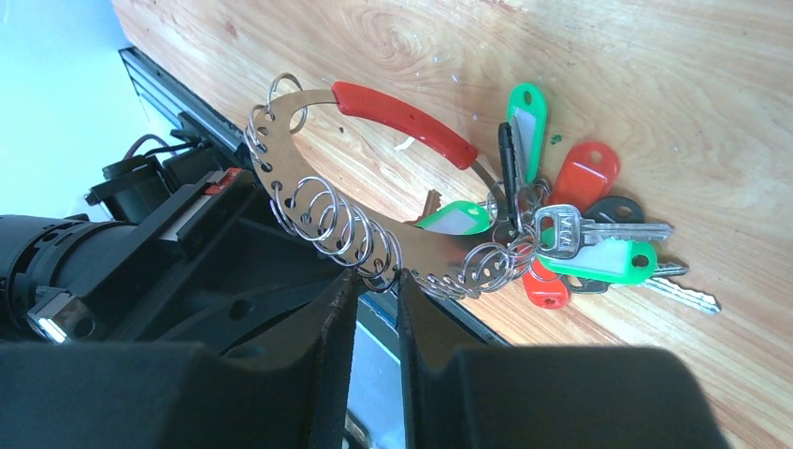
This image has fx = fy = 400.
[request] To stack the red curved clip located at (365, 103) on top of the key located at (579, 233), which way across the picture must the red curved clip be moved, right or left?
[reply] right
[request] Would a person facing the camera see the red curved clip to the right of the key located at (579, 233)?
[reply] yes
